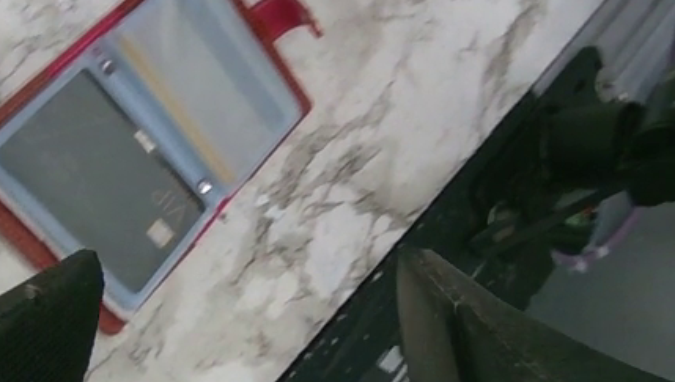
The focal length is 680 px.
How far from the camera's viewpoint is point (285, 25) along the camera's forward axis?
1.144ft

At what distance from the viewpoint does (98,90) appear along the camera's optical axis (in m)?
0.28

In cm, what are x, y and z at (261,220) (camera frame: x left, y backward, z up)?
(4.0, -35.1, -1.5)

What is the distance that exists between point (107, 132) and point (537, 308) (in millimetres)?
370

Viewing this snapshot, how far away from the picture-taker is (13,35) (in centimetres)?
26.1

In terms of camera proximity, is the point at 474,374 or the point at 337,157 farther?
the point at 337,157

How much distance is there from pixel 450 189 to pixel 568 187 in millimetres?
105

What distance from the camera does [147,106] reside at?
0.950ft

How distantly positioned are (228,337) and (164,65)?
0.455ft

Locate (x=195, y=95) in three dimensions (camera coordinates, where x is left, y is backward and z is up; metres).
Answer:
(0.065, -0.306, 0.044)

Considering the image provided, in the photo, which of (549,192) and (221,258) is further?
(549,192)

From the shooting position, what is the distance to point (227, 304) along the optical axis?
1.110 feet

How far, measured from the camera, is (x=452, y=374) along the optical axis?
97 mm

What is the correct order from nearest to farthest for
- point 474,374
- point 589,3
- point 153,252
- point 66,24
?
point 474,374 < point 66,24 < point 153,252 < point 589,3

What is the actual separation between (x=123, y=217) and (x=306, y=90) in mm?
129

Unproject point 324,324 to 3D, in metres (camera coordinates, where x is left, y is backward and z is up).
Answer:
(0.008, -0.387, -0.075)

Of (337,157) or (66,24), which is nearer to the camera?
(66,24)

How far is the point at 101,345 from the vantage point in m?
0.29

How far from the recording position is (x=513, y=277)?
50.5cm

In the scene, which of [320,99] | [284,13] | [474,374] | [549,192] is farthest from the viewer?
[549,192]

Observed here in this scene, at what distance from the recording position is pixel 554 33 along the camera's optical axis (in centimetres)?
54.0

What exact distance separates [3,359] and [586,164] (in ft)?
1.49

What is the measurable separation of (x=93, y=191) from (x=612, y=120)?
35.1 centimetres
